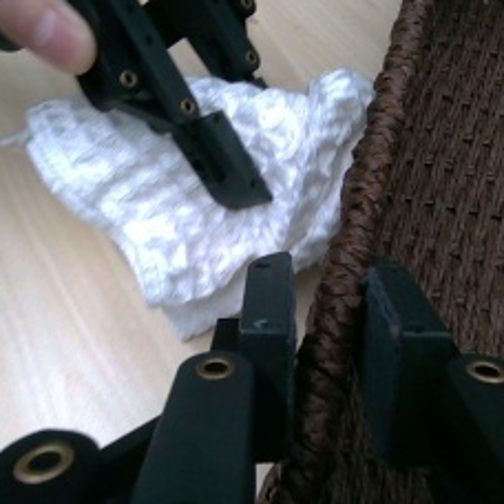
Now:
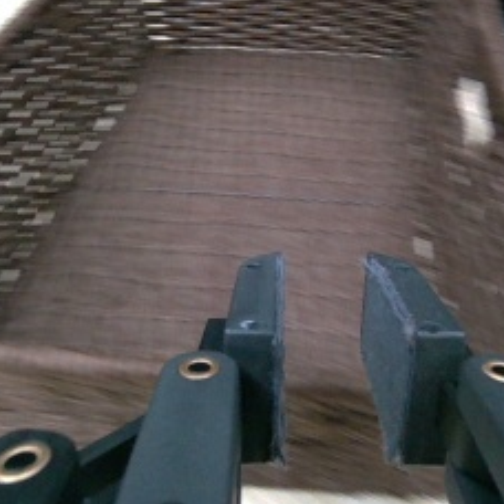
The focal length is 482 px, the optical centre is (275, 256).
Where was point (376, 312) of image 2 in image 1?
on the gripper
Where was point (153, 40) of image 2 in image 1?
out of view
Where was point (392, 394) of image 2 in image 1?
on the gripper
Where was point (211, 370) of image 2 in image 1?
on the gripper
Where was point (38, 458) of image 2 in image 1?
on the gripper
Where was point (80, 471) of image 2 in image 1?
on the gripper
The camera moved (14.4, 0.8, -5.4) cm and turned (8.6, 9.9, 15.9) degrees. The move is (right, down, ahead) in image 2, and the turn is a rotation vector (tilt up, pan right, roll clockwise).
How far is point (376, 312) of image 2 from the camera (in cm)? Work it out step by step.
In image 1: it moves with the camera, so can't triangulate
Estimated depth ≈ 9.3 cm
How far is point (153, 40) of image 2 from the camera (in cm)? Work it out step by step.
In image 1: out of view, so can't triangulate
Estimated depth ≈ 44.7 cm
